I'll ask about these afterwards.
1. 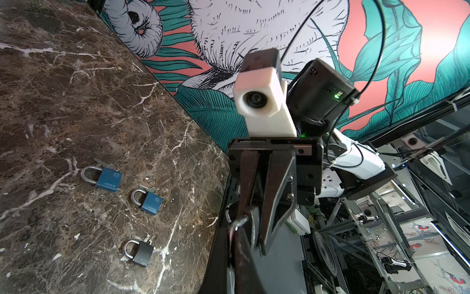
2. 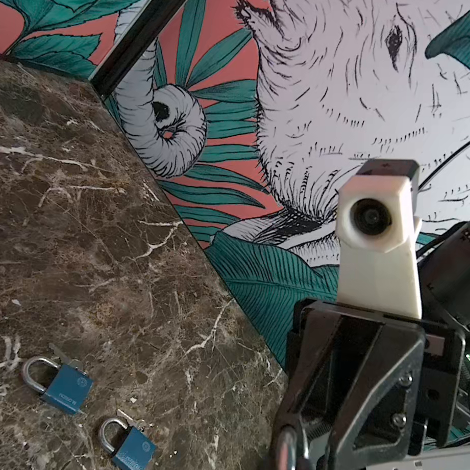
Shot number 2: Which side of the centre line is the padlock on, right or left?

left

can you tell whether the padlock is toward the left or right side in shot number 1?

left

